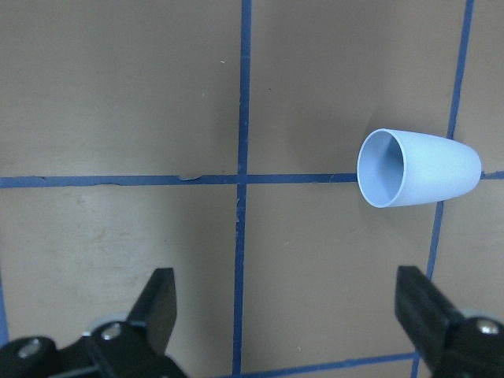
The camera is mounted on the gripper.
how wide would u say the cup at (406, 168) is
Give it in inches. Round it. Somewhere near 3 in.
